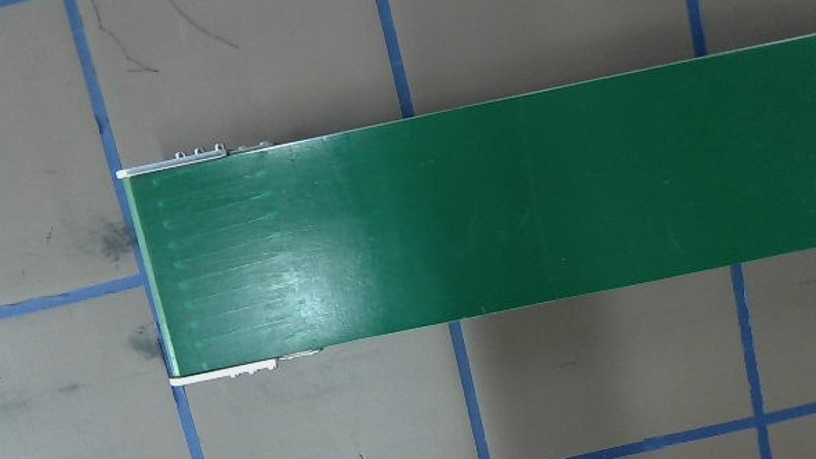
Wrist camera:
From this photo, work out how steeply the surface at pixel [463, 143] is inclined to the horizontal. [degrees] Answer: 1°
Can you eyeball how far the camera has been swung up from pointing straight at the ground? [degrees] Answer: 5°
